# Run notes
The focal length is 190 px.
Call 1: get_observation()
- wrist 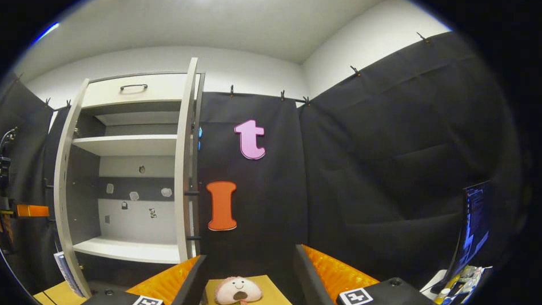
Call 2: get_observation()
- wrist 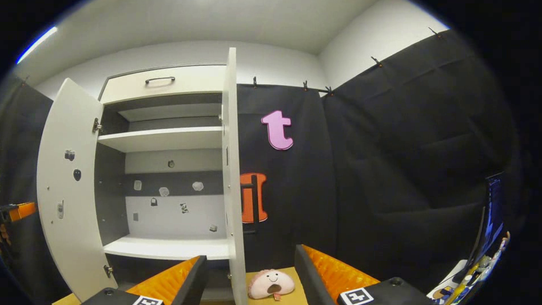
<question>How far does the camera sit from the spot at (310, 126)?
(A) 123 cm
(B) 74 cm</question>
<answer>(A) 123 cm</answer>
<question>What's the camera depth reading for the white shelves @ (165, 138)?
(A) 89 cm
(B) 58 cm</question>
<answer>(B) 58 cm</answer>
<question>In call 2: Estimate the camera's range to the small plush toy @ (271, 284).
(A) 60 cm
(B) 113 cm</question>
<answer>(A) 60 cm</answer>
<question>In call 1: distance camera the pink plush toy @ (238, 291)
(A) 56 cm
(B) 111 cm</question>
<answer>(A) 56 cm</answer>
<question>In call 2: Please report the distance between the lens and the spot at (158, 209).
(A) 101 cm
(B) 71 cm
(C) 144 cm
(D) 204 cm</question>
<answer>(B) 71 cm</answer>
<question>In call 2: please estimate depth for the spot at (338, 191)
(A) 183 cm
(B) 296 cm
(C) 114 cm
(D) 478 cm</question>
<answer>(C) 114 cm</answer>
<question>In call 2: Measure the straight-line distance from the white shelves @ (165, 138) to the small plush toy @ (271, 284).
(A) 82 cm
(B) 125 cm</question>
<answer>(A) 82 cm</answer>
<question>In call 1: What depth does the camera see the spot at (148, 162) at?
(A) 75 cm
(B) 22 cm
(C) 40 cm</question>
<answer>(A) 75 cm</answer>
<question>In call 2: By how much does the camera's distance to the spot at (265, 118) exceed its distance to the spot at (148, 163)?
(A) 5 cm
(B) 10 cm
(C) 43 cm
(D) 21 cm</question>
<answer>(C) 43 cm</answer>
